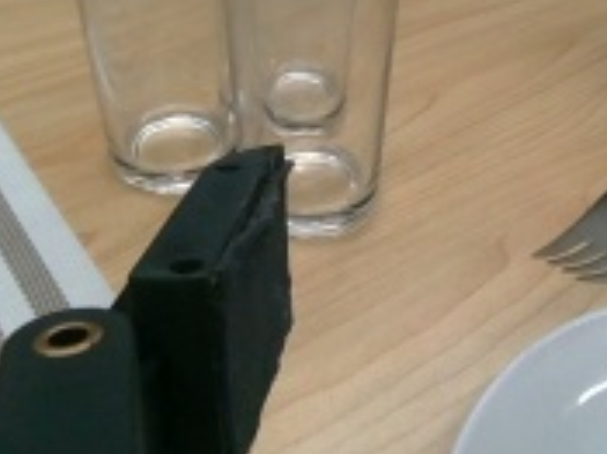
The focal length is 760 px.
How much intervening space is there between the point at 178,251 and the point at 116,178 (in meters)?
0.264

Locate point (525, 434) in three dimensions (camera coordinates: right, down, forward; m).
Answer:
(0.065, 0.060, 0.219)

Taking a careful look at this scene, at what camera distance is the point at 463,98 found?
0.380 m

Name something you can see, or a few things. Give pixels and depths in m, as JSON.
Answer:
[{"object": "silver fork", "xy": [591, 244], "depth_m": 0.298}]

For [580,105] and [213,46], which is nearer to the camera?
[213,46]

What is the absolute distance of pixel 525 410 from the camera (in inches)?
8.74

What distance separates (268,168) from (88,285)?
0.670 ft

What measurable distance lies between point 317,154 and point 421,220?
2.44 inches

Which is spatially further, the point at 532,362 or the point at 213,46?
the point at 213,46

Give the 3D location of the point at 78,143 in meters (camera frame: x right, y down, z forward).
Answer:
(-0.100, -0.038, 0.350)

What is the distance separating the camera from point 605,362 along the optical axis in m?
0.237

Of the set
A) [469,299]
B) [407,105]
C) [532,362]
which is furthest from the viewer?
[407,105]

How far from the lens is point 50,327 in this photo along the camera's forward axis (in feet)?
0.240

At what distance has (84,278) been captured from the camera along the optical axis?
11.33 inches

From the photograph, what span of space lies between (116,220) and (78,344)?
247 millimetres

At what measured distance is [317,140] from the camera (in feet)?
0.888

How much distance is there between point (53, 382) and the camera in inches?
2.58

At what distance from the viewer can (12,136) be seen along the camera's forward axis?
0.354 metres
